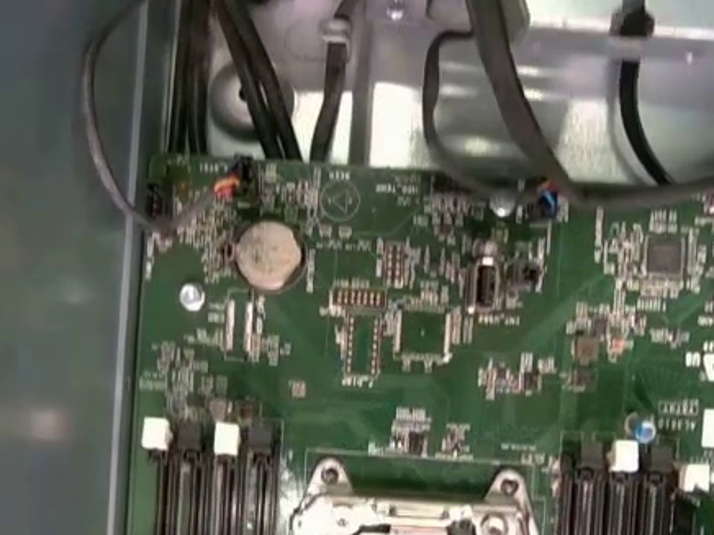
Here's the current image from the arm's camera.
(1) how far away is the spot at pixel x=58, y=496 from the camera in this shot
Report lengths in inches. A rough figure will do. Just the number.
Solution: 6
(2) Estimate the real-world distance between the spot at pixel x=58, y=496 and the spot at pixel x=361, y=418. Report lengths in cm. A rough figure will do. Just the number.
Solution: 9
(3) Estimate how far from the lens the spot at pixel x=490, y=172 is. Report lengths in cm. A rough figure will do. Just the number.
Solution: 21
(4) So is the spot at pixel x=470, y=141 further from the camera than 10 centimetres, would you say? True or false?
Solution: True.
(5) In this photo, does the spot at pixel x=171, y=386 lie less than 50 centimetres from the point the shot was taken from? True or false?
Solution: True.
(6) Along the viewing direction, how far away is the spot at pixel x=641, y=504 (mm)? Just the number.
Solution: 188
